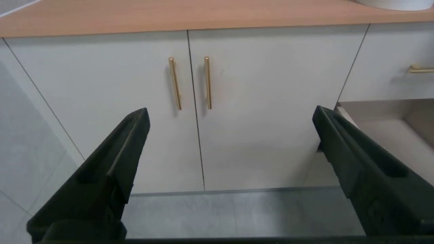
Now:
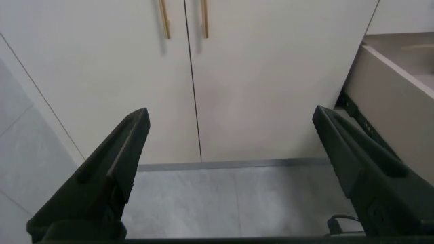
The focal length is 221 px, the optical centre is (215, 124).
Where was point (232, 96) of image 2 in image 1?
[231, 144]
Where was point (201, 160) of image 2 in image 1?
[203, 189]
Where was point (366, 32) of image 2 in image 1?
[341, 100]
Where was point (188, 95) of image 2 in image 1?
[194, 144]
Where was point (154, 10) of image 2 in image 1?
[169, 88]
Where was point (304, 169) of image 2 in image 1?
[295, 194]
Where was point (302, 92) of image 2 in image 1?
[290, 141]
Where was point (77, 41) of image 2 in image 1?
[106, 108]
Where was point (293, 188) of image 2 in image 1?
[284, 212]
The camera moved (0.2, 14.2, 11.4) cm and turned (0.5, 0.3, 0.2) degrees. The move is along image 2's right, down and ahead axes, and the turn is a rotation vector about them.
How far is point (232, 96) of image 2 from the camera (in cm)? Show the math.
Match in image 1: (231, 144)
Lens distortion: small
Without the rotation = (231, 144) rotated by (-0.5, -0.3, -0.2) degrees = (230, 146)
Parallax in y = 146 - 96 = 50 px
Pixels from centre = 146 - 124 = 22 px
Depth = (focal length * move down - pixels from centre * move ahead) / parallax = (221 * 14.2 - 22 * 11.4) / 50 = (3138.2 - 250.8) / 50 = 2887.4 / 50 = 57.7 cm
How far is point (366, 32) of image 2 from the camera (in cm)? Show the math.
Match in image 1: (341, 100)
Lens distortion: small
Without the rotation = (341, 100) rotated by (-0.5, -0.3, -0.2) degrees = (339, 102)
Parallax in y = 102 - 32 = 70 px
Pixels from centre = 102 - 124 = -22 px
Depth = (focal length * move down - pixels from centre * move ahead) / parallax = (221 * 14.2 - (-22) * 11.4) / 70 = (3138.2 - (-250.8)) / 70 = 3389 / 70 = 48.4 cm
